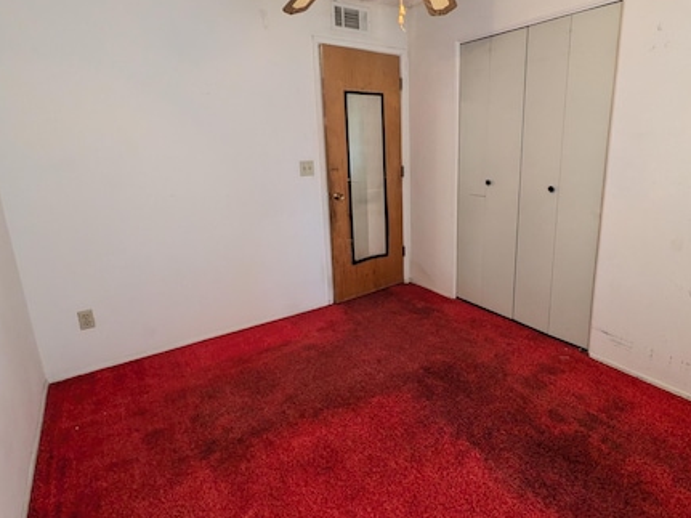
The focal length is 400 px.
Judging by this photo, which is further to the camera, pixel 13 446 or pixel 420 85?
pixel 420 85

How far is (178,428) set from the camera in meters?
2.10

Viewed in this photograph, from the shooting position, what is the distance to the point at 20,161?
223 centimetres

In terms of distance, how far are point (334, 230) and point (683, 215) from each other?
2254 millimetres

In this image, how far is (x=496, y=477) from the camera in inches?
63.6

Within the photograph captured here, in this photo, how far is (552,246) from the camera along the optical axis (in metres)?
2.49

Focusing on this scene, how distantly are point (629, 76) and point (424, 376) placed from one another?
195cm

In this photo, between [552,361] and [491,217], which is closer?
[552,361]

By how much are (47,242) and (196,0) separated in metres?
1.59

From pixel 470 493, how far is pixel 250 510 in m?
0.83

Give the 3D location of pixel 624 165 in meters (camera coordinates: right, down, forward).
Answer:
(1.51, -0.50, 1.97)

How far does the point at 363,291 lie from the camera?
11.5ft

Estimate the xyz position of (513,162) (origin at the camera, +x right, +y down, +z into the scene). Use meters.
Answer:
(1.16, -0.66, 2.59)

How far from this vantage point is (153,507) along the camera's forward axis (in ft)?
5.51

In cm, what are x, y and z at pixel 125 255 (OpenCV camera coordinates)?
(-126, -3, 256)

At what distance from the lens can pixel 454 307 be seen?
126 inches

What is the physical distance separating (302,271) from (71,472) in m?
1.71

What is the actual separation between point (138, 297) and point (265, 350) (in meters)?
0.82

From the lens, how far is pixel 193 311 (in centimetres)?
285

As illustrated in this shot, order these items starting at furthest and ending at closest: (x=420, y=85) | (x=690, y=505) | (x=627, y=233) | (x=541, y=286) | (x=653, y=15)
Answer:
(x=420, y=85) > (x=541, y=286) > (x=627, y=233) > (x=653, y=15) > (x=690, y=505)

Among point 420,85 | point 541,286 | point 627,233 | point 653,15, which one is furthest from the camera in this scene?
point 420,85

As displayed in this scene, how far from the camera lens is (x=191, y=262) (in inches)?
109

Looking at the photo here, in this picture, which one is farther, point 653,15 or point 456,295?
point 456,295
